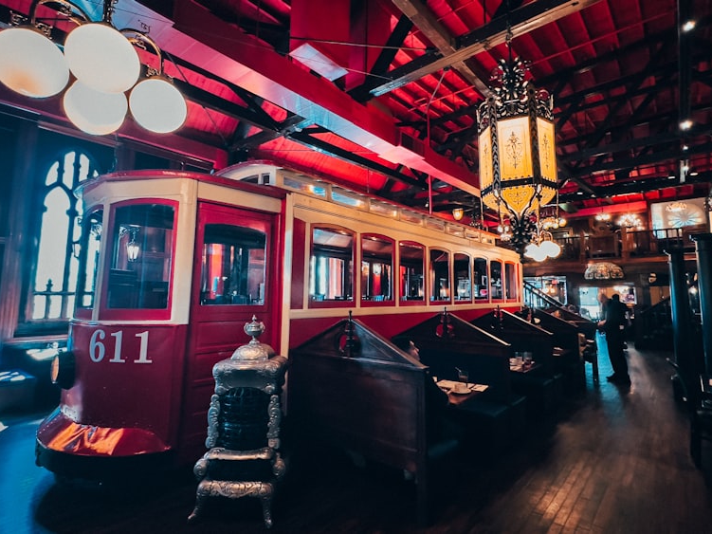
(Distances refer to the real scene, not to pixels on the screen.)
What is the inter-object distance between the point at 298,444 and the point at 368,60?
4.82 metres

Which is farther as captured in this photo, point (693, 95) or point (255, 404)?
point (693, 95)

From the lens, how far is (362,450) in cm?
313

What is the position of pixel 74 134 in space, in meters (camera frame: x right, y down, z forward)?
(-5.23, -2.47, 6.43)

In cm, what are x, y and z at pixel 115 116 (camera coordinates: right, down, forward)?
(-160, -101, 229)

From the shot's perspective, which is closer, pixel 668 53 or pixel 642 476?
pixel 642 476

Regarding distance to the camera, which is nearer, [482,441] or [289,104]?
[482,441]

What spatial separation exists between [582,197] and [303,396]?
37.8 feet

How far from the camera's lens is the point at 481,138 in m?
3.83

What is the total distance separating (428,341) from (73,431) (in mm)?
4099

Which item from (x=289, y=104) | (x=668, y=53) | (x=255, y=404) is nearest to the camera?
(x=255, y=404)

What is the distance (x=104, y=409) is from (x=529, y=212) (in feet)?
15.4

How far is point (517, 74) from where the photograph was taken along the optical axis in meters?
3.51

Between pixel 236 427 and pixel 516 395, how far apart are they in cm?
356

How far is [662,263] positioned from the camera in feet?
45.6

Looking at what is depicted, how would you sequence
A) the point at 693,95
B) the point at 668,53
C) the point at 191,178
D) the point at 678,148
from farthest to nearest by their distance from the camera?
the point at 678,148 → the point at 693,95 → the point at 668,53 → the point at 191,178

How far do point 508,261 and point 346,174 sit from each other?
5.28 meters

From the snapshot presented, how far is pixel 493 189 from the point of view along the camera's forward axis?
11.5ft

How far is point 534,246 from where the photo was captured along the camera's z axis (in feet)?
27.3

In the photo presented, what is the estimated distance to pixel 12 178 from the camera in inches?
230

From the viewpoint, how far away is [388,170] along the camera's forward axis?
28.4 ft

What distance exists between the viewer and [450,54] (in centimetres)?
399

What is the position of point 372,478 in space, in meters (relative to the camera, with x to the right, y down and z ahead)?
(0.17, 2.12, 3.36)
